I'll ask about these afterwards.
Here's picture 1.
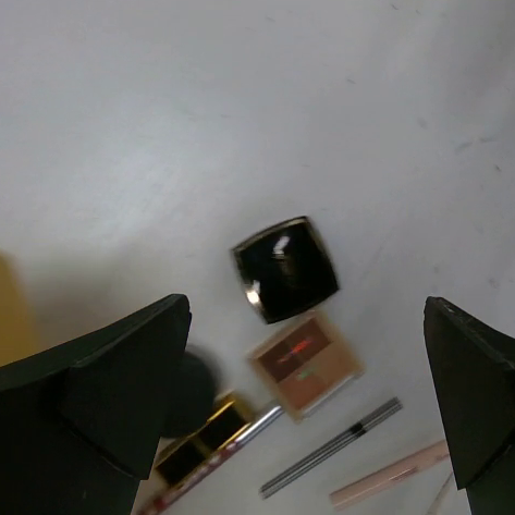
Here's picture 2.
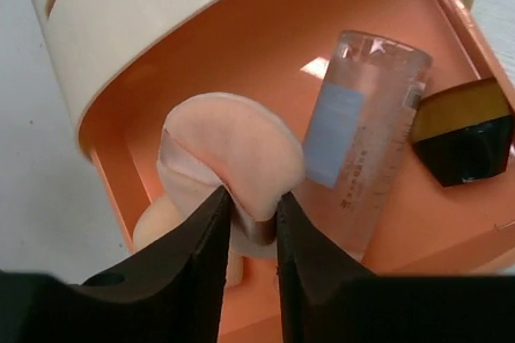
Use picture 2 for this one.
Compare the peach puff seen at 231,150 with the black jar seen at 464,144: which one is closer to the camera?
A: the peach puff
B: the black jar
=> A
